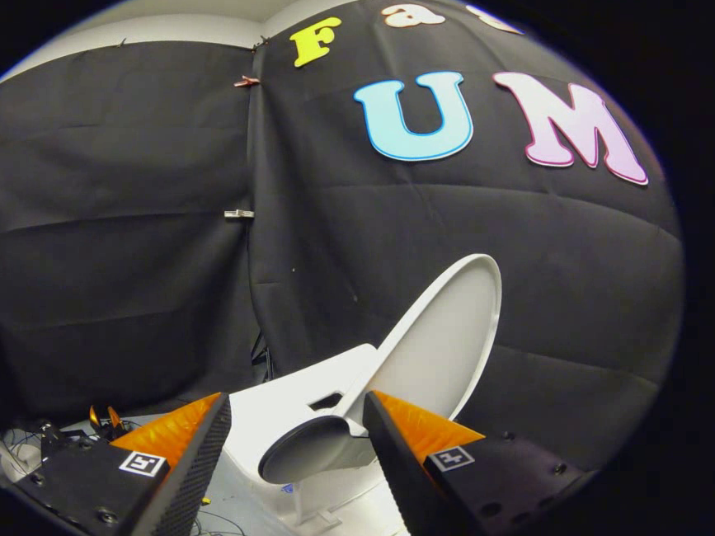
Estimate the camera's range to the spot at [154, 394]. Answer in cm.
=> ~74.2 cm
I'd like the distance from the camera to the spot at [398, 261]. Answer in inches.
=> ~28.5 in
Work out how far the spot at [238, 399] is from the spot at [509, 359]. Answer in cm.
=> ~58.6 cm
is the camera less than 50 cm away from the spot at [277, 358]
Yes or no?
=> no
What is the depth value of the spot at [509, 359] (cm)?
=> ~54.3 cm
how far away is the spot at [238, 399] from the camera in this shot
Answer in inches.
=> ~12.1 in
